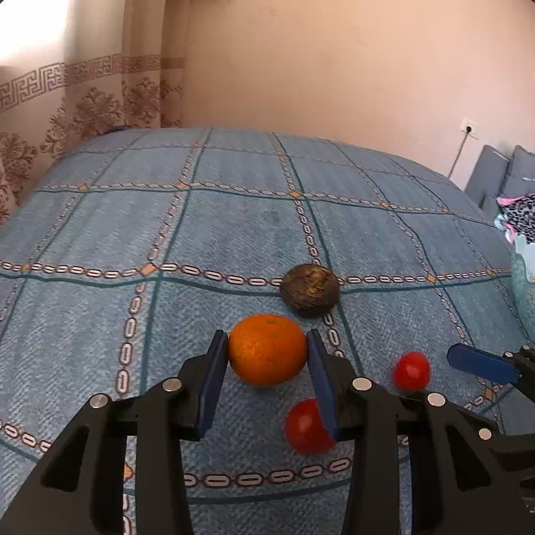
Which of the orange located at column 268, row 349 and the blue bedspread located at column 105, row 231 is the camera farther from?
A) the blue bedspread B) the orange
A)
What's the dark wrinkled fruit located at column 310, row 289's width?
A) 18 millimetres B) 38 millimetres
B)
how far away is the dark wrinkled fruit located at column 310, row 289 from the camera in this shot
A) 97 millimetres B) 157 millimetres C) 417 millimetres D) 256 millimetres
B)
